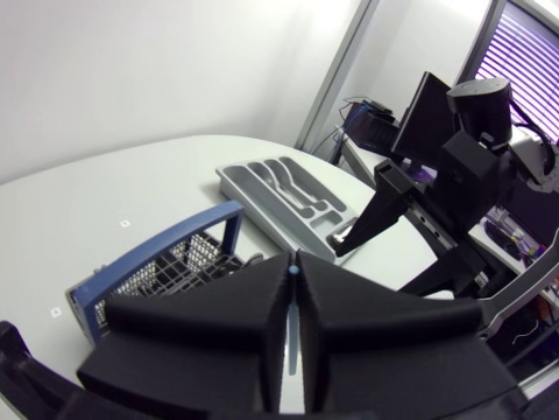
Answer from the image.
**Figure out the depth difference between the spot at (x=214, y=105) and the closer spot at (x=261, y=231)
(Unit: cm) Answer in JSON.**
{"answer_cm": 24.1}

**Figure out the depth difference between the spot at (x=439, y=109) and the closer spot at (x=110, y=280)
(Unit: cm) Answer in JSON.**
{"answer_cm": 89.4}

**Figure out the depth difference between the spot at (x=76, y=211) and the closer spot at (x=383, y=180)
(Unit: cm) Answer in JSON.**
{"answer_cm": 20.2}

